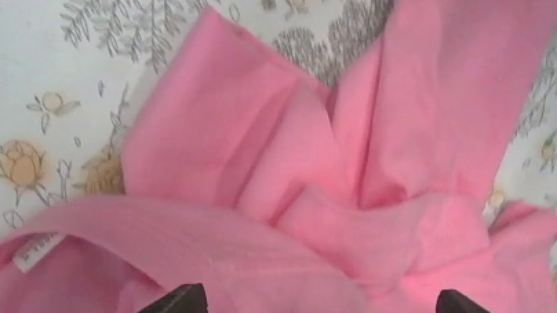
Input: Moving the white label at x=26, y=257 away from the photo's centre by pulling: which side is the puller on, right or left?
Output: left
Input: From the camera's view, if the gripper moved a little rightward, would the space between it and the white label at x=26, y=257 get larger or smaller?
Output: larger
